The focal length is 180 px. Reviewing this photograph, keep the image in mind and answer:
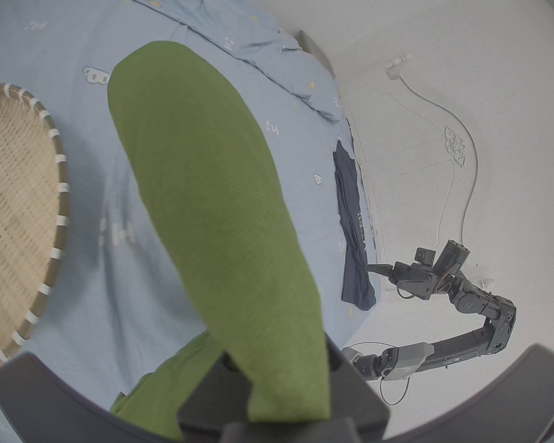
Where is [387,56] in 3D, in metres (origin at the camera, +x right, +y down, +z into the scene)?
(0.775, -1.140, 0.865)

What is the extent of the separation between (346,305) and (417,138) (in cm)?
92.9

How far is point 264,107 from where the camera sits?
0.453 meters

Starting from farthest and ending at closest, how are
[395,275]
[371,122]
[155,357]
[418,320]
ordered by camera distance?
[371,122] > [418,320] > [395,275] > [155,357]

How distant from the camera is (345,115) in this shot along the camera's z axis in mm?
1021

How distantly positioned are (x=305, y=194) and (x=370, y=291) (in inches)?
19.61

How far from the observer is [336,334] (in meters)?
0.511

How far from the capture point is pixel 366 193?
3.282 feet

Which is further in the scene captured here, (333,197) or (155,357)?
(333,197)

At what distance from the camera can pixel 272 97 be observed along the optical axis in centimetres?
49.0

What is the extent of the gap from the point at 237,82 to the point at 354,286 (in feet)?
2.501

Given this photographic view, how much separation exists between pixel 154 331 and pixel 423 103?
1.388 m

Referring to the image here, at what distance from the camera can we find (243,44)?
1.266 ft

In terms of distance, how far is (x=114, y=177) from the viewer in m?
0.189

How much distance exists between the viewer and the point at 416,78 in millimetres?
747

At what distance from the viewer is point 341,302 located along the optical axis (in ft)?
1.844

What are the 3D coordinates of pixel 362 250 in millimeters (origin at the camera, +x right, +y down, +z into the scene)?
(361, 125, 737)

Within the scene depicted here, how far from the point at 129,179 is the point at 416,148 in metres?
1.168

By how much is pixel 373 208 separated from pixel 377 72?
3.090 feet

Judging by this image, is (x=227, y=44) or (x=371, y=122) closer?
(x=227, y=44)

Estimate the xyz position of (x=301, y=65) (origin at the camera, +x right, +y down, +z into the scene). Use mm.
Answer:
(93, -608, 570)

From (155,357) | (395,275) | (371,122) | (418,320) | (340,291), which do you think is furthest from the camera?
(371,122)

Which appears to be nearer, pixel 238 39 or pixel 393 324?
pixel 238 39
